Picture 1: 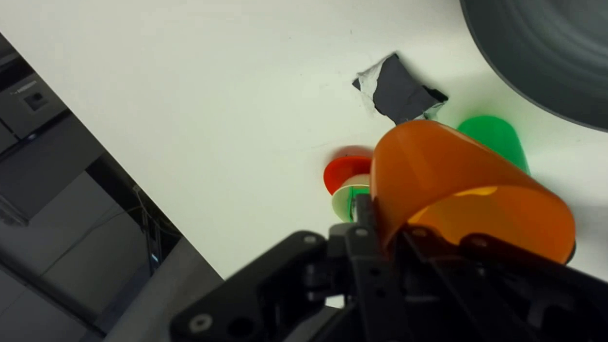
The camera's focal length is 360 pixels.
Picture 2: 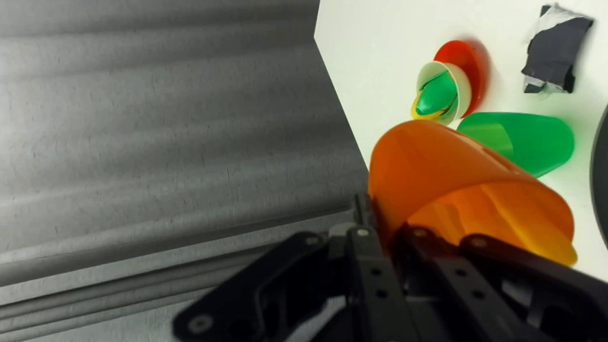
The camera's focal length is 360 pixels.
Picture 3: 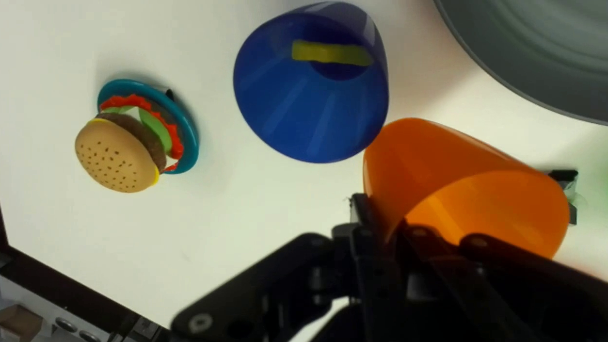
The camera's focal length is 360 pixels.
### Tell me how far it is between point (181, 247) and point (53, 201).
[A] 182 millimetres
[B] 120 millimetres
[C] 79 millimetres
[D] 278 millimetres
A

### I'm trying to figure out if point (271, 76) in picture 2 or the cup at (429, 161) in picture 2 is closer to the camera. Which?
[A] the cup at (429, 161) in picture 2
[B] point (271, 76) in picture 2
A

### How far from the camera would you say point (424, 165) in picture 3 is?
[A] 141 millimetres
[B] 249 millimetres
A

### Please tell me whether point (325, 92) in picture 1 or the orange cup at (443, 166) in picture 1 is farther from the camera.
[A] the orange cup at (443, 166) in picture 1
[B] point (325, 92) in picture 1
B

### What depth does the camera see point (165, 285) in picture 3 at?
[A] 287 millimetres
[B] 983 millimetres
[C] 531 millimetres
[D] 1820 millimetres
C

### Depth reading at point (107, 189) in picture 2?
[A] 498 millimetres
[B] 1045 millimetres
B

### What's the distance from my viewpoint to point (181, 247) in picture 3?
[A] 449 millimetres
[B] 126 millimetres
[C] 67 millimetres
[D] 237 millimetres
A

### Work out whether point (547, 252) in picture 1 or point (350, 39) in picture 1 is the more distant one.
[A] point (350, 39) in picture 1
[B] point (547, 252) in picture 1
A

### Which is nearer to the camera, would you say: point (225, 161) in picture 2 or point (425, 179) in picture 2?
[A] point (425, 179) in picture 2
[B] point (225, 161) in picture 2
A

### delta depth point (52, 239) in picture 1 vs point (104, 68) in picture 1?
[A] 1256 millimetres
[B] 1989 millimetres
A

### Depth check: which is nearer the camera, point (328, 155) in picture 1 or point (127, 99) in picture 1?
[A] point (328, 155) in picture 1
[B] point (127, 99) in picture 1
A

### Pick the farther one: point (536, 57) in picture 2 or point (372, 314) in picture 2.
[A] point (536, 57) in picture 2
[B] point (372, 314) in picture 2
A

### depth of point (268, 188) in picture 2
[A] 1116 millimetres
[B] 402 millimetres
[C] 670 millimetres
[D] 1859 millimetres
A

